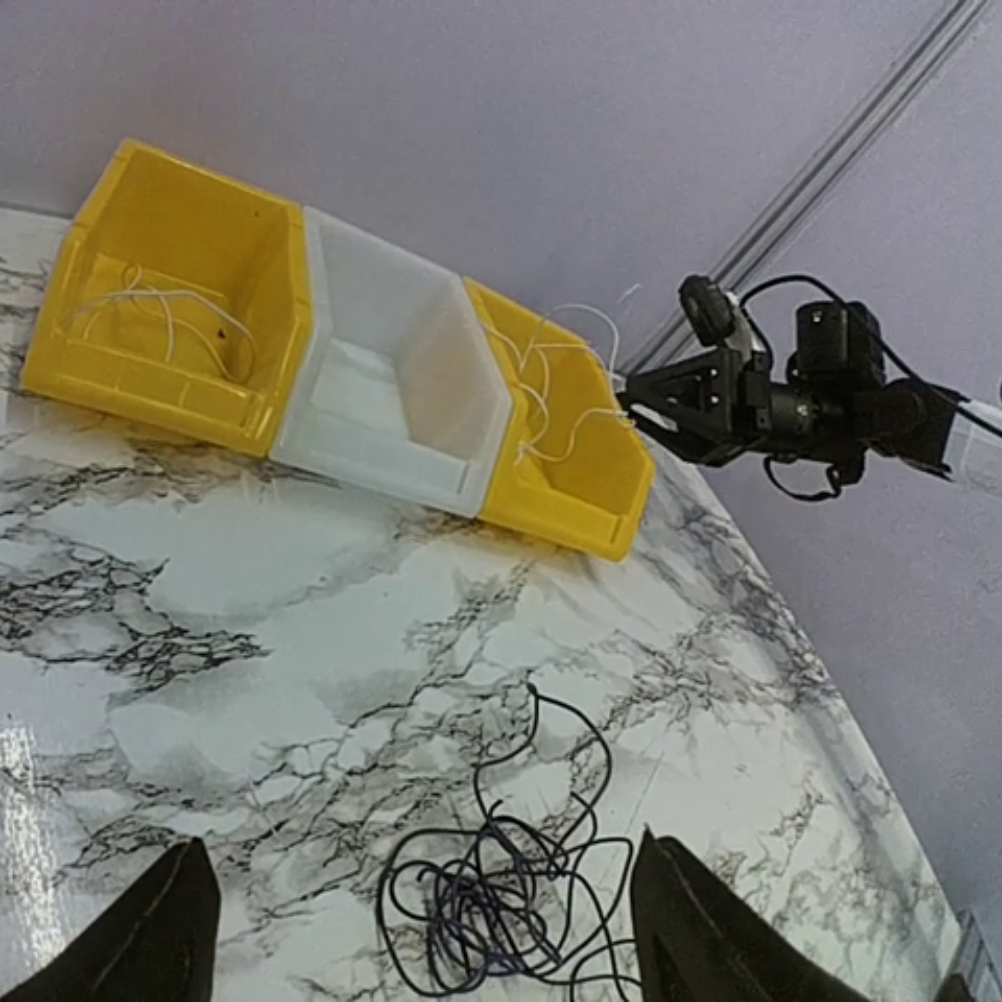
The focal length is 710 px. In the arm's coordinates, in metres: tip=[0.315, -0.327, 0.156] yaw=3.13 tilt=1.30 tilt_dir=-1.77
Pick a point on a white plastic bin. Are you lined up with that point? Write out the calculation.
White plastic bin: at (397, 412)
Spot straight below the gripper: (170, 978)
Error right in the image: about 0.076 m
Error up in the image: about 0.348 m
Image right, in the arm's axes = (cos(yaw), sin(yaw)) = (cos(3.13), sin(3.13)) = (-1.000, 0.012)
Image up, in the arm's axes = (-sin(yaw), cos(yaw)) = (-0.012, -1.000)
Move = error right * image right + error up * image up = 0.076 * (-1.000, 0.012) + 0.348 * (-0.012, -1.000) = (-0.080, -0.347) m
Target = tip + move = (0.315, -0.327) + (-0.080, -0.347) = (0.235, -0.674) m
Length of the move = sqrt((-0.080)^2 + (-0.347)^2) = 0.356 m
Lined up (within 0.02 m)? 0.356 >= 0.02, so no
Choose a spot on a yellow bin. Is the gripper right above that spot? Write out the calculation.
Yellow bin: at (157, 230)
Spot straight below the gripper: (170, 978)
Error right in the image: about -0.114 m
Error up in the image: about 0.373 m
Image right, in the arm's axes = (cos(yaw), sin(yaw)) = (cos(3.13), sin(3.13)) = (-1.000, 0.012)
Image up, in the arm's axes = (-sin(yaw), cos(yaw)) = (-0.012, -1.000)
Move = error right * image right + error up * image up = -0.114 * (-1.000, 0.012) + 0.373 * (-0.012, -1.000) = (0.110, -0.374) m
Target = tip + move = (0.315, -0.327) + (0.110, -0.374) = (0.425, -0.701) m
Length of the move = sqrt(0.110^2 + (-0.374)^2) = 0.390 m
Lined up (within 0.02 m)? 0.390 >= 0.02, so no
